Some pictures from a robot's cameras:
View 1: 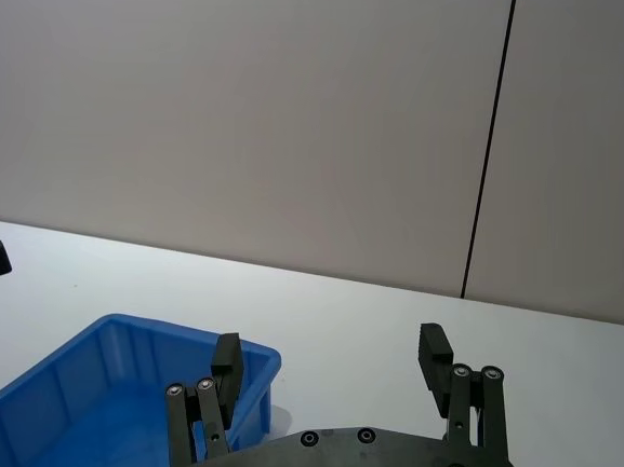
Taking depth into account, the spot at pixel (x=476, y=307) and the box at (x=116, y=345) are 16.5 inches apart.
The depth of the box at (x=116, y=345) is 15.7 inches.
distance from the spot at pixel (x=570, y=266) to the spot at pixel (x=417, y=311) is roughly 7.4 inches
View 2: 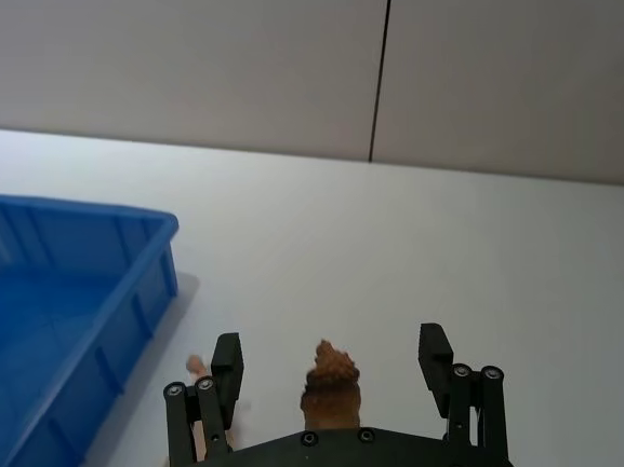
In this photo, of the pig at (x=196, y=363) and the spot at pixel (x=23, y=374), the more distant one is the spot at pixel (x=23, y=374).
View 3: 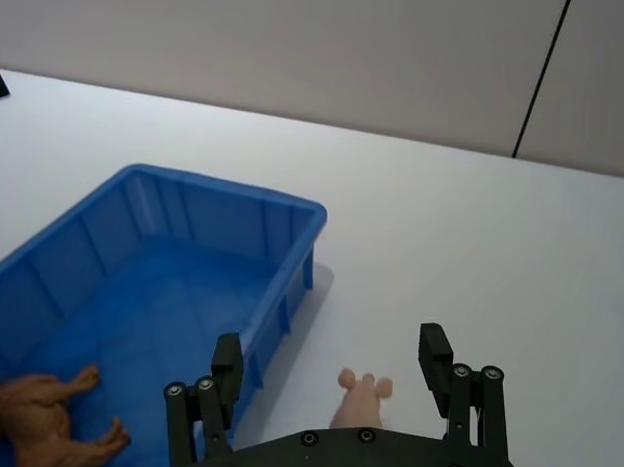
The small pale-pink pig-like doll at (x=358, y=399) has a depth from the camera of 9.1 inches.
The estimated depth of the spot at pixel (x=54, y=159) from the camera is 19.8 inches.
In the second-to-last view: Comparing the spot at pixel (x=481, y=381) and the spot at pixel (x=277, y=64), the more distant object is the spot at pixel (x=277, y=64).
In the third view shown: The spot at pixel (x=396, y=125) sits 21.2 inches from the camera.
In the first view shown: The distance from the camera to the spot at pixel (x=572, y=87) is 17.1 inches.
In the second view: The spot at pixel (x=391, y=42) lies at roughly 18.9 inches from the camera.
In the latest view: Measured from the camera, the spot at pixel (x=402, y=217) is 16.7 inches away.
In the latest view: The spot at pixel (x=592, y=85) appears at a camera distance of 16.9 inches.
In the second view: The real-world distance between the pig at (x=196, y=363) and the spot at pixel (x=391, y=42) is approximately 15.9 inches.
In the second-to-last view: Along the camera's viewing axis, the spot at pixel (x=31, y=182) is 19.9 inches out.
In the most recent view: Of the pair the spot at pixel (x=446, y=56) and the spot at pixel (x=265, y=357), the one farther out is the spot at pixel (x=446, y=56).
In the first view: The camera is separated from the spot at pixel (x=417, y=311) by 20.9 inches.
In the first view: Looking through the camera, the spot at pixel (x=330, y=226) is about 23.1 inches away.
